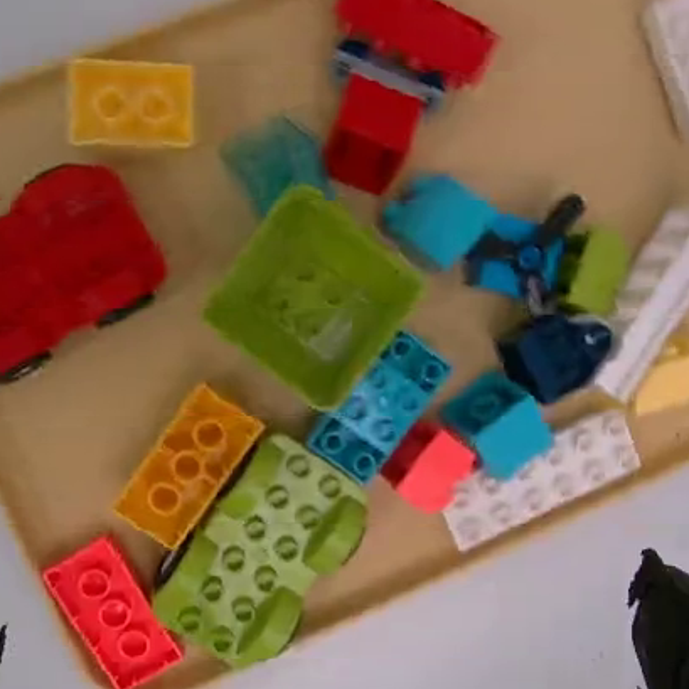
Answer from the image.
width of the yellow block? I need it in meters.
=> Approximately 0.033 metres
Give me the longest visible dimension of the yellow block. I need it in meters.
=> Approximately 0.048 metres
